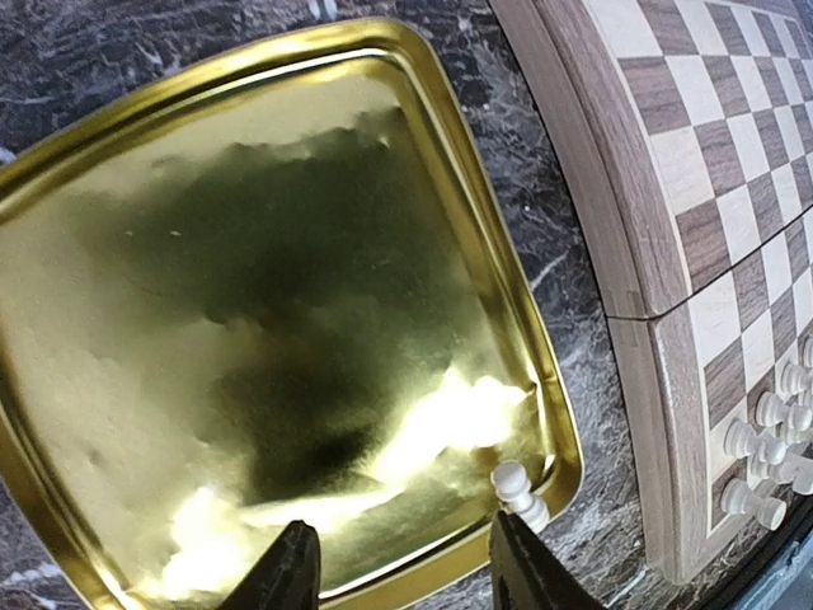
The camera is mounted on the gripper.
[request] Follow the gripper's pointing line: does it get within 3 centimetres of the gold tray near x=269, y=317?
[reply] No.
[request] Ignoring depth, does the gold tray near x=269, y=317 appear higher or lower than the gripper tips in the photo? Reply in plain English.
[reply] In the photo, the gold tray near x=269, y=317 appears higher than the gripper tips.
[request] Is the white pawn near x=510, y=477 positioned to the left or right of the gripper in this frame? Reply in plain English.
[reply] Horizontally, the white pawn near x=510, y=477 is offset from the gripper to the right.
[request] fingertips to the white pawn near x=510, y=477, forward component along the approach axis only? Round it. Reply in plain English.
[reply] Only counting the approach direction, the white pawn near x=510, y=477 is forward of the fingertip plane by 3 centimetres.
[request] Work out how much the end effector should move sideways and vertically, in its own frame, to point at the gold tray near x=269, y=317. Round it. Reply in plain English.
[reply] In the gripper's own frame, pointing the fingers straight at the gold tray near x=269, y=317 calls for a shift of 4 centimetres left and 4 centimetres up.
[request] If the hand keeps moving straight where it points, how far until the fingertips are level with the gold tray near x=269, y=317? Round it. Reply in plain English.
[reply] Along where the gripper points, the separation between its tips and the gold tray near x=269, y=317 is 5 centimetres.
